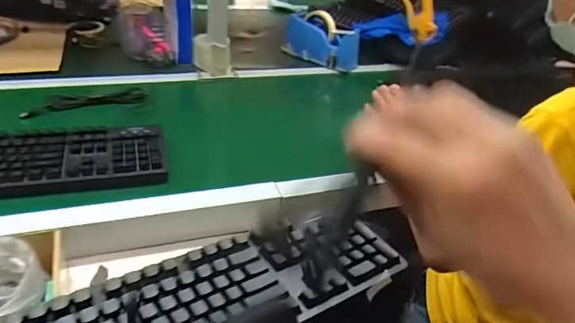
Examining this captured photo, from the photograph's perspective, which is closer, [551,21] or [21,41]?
[551,21]

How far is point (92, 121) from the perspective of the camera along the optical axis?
0.822 m

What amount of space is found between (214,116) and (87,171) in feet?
1.642

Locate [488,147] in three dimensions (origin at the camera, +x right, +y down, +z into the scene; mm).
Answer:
(93, -6, 209)

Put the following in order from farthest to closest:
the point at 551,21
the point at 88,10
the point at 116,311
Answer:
the point at 88,10, the point at 551,21, the point at 116,311

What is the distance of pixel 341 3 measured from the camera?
143.6 cm

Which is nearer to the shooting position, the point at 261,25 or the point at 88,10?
the point at 88,10

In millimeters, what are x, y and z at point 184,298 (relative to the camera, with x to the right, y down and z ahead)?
(-101, 134, 436)

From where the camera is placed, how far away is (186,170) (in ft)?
3.784

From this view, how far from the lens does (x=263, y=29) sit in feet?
4.897

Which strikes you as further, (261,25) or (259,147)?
(261,25)

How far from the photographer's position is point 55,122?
0.825 m

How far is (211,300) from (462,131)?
0.309m

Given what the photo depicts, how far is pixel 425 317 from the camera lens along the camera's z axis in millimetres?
821

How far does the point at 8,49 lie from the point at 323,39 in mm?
755

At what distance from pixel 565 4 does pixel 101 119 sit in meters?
0.752

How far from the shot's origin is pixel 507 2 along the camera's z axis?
1202 mm

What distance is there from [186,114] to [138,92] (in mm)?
211

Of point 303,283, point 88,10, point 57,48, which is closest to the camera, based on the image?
point 303,283

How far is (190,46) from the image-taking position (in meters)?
1.043

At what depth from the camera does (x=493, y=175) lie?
0.210 m

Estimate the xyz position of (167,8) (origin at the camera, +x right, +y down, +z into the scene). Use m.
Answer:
(-0.275, -0.350, 1.024)

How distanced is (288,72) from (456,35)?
45.7 centimetres
